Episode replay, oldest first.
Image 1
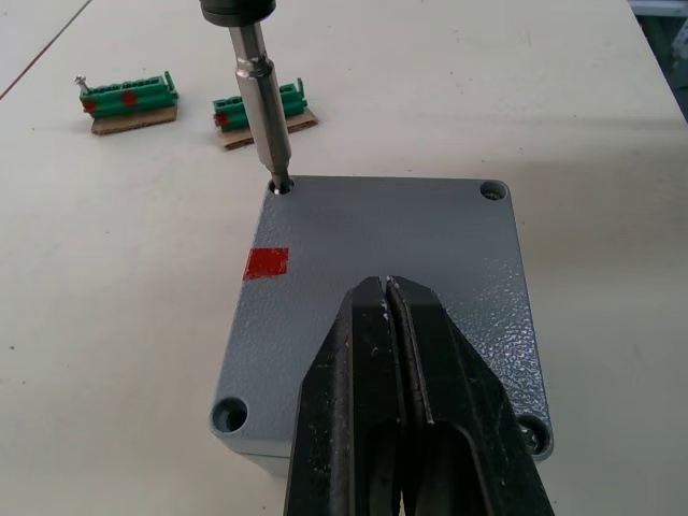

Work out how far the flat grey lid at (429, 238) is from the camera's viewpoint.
11.2 cm
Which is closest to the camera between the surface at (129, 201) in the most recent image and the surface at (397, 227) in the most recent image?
The surface at (397, 227) in the most recent image
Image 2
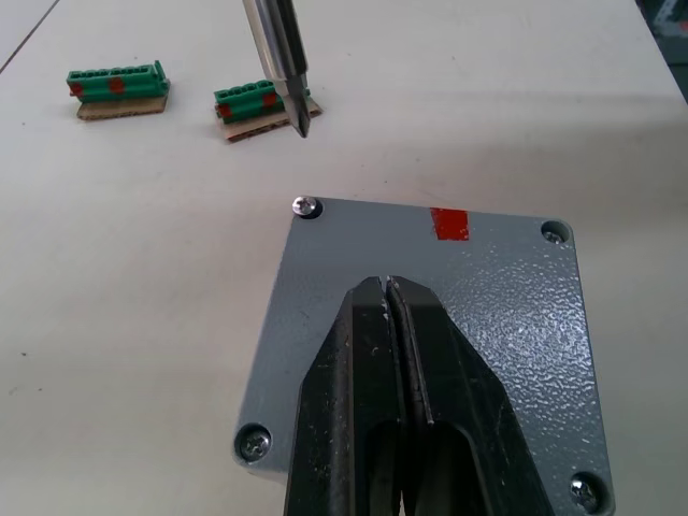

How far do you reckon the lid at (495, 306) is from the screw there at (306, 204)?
5.5 cm
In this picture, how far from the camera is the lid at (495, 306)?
10.0 cm
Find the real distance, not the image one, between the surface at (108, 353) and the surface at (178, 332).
2.5 cm
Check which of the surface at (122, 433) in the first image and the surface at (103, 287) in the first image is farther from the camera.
The surface at (103, 287) in the first image
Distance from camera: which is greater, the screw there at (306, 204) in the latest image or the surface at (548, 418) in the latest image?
The screw there at (306, 204) in the latest image
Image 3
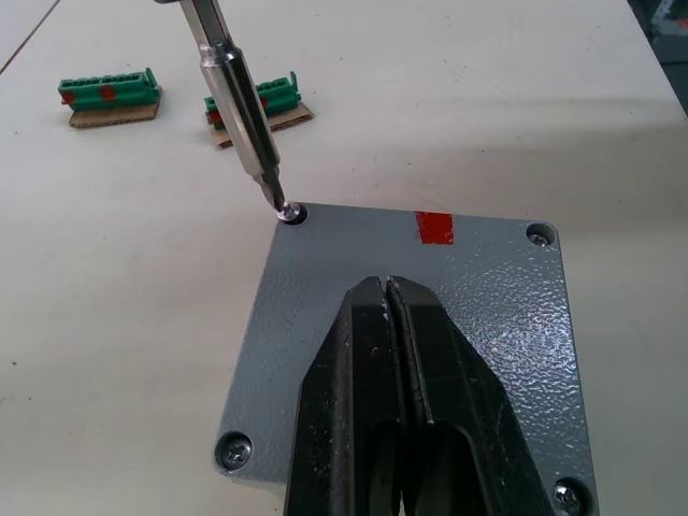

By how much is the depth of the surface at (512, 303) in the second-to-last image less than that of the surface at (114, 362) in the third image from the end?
5.1 cm
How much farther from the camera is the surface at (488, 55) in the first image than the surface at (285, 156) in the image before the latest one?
5.9 cm
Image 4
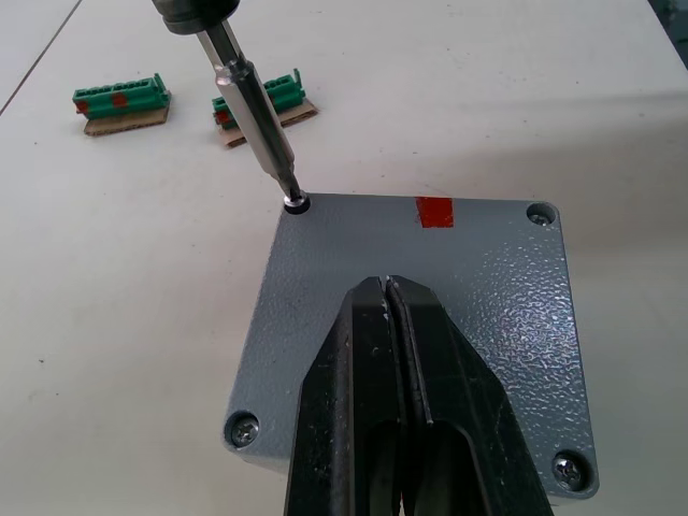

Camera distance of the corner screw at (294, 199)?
11.7 cm
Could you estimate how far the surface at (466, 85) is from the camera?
22.4 cm
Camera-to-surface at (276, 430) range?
8.6 cm
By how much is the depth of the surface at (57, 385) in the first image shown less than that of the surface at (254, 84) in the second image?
5.5 cm
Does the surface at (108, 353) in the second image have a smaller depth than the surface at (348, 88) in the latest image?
Yep
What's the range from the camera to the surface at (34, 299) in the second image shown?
16.0 cm
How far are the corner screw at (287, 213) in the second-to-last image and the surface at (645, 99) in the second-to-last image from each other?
22.1 cm
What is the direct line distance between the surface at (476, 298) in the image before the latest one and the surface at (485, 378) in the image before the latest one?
3.7 cm
